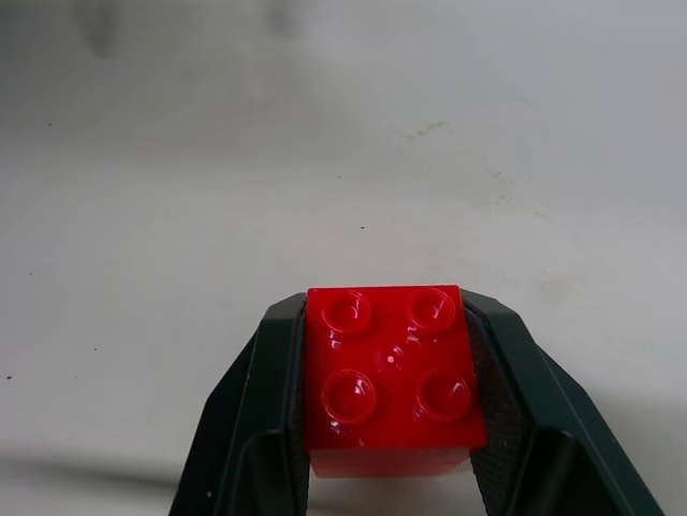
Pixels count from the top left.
Find the studded red cube. Give the pixel, then the depth in meters. Answer: (390, 381), 0.075 m
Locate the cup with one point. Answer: I can't tell, because I don't see any cup.
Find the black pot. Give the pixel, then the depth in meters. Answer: No black pot in view, so I can't say.
